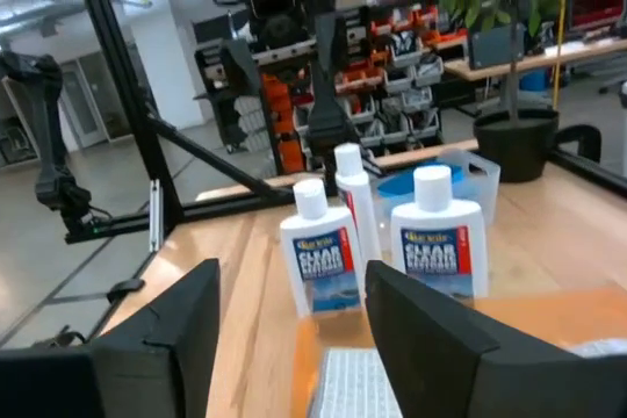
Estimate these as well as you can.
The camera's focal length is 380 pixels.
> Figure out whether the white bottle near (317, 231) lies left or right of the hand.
From what I can see, right.
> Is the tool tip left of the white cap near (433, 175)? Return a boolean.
true
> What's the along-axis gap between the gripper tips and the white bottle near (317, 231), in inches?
Approximately 8.1 inches.
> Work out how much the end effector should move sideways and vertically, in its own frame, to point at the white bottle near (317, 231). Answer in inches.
The gripper should go 1.5 inches to the right and 3.0 inches down.
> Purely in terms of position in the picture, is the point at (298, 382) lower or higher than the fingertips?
In the picture, the point at (298, 382) appears lower than the fingertips.
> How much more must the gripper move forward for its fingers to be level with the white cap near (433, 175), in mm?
178 millimeters along the approach axis.
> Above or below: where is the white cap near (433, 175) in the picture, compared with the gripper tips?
In the picture, the white cap near (433, 175) is above the gripper tips.
